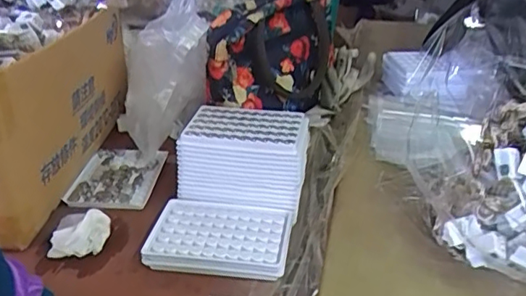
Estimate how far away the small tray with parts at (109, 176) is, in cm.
65.1
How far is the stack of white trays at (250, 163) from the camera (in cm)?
60.2
